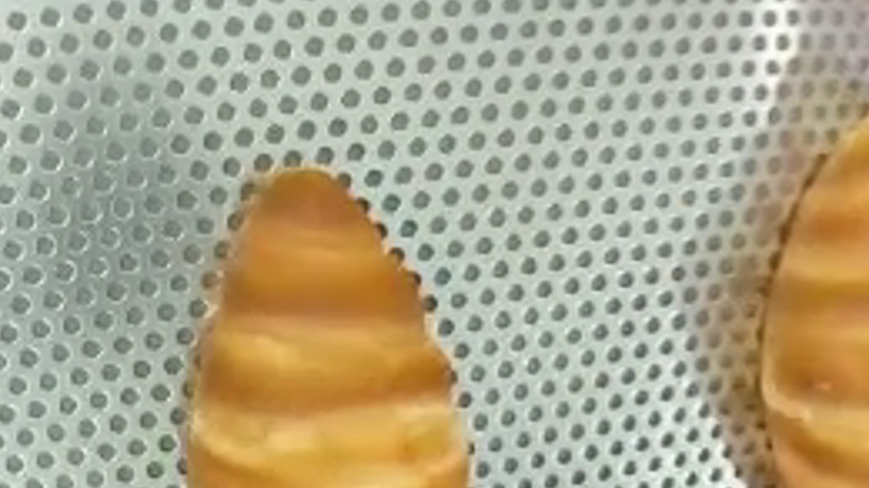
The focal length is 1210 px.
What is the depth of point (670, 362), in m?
0.335
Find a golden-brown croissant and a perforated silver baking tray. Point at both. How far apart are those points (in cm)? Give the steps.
Golden-brown croissant: at (325, 446), depth ≈ 27.4 cm
Perforated silver baking tray: at (65, 122), depth ≈ 29.1 cm
Offset across the image ≈ 10.0 cm
Depth offset = 29.1 - 27.4 = 1.7 cm
Distance = √(offset across the image² + depth offset²) = √(10.0² + 1.7²) = 10.1 cm
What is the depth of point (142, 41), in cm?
28.9
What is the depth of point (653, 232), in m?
0.325
